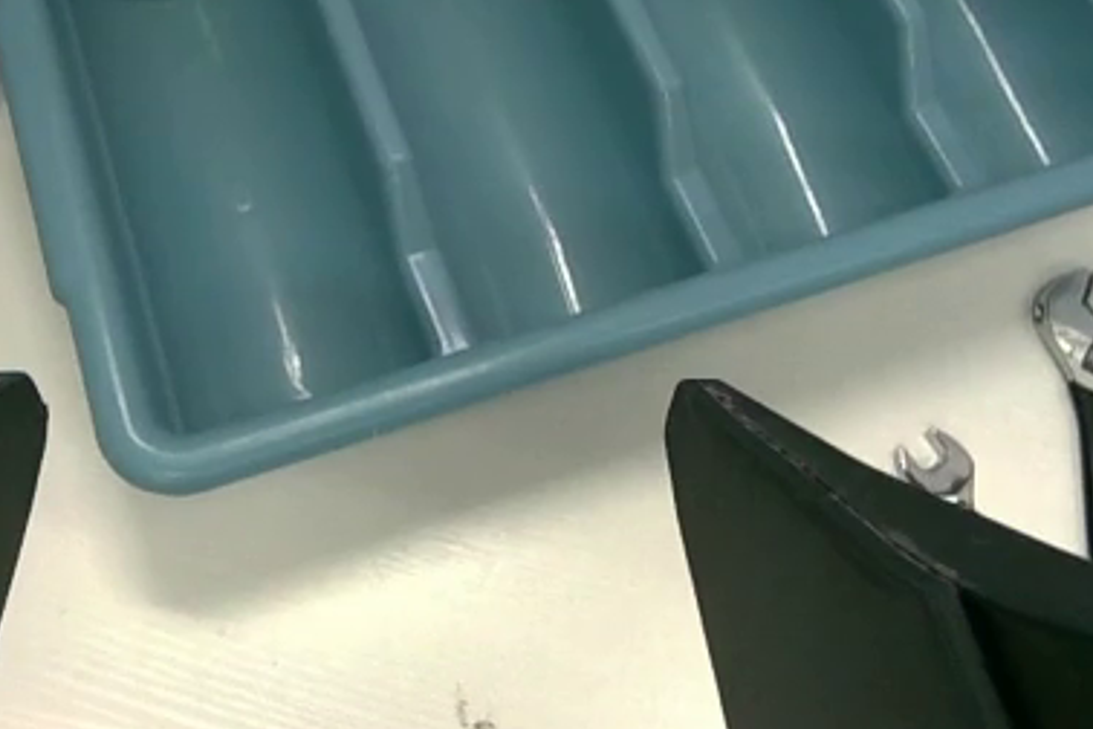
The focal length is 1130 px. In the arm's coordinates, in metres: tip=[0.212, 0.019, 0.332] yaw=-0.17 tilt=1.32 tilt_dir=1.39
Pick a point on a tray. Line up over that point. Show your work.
Tray: pixel (449, 79)
Spot straight below the gripper: (345, 665)
Gap right in the image ≈ 0.043 m
Gap up in the image ≈ 0.261 m
Image right, in the arm's axes = (cos(yaw), sin(yaw)) = (cos(-0.17), sin(-0.17)) = (0.986, -0.169)
Image up, in the arm's axes = (-sin(yaw), cos(yaw)) = (0.169, 0.986)
Move = gap right · image right + gap up · image up = 0.043 · (0.986, -0.169) + 0.261 · (0.169, 0.986) = (0.087, 0.250) m
New position = tip + move = (0.212, 0.019) + (0.087, 0.250) = (0.299, 0.269) m
Length of the move = √(0.087² + 0.250²) = 0.265 m
Already lined up (within 0.02 m)? 0.265 ≥ 0.02, so no
